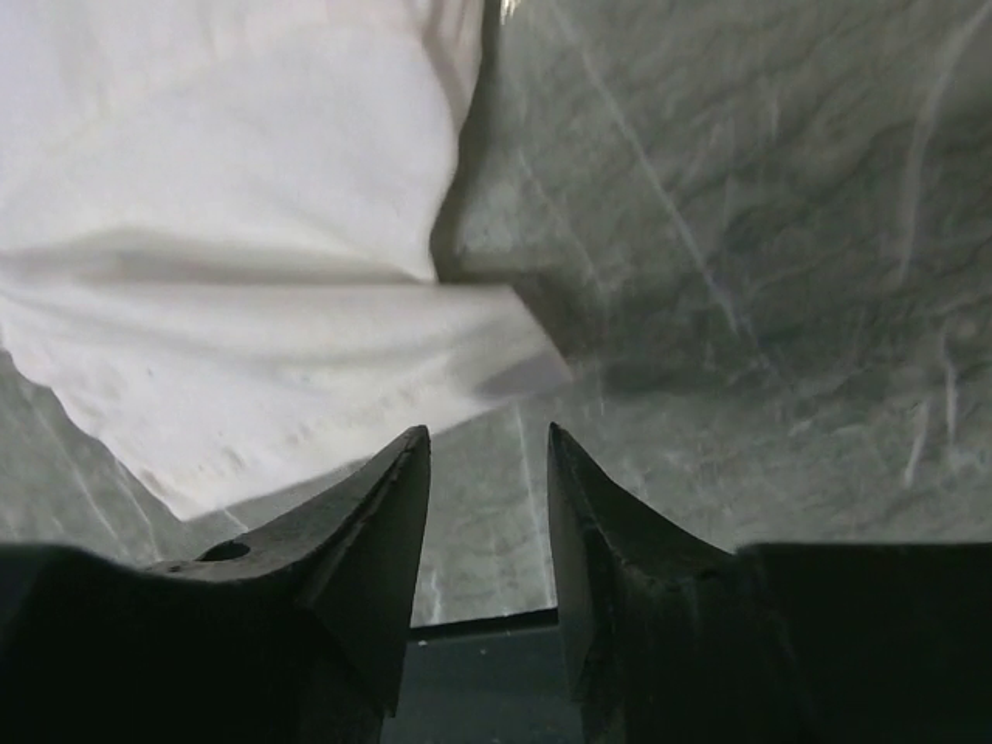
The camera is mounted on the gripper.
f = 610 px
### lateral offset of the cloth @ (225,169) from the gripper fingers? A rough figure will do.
7 centimeters left

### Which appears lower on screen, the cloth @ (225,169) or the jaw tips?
the jaw tips

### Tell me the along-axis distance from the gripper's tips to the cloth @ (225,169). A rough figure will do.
6 centimeters

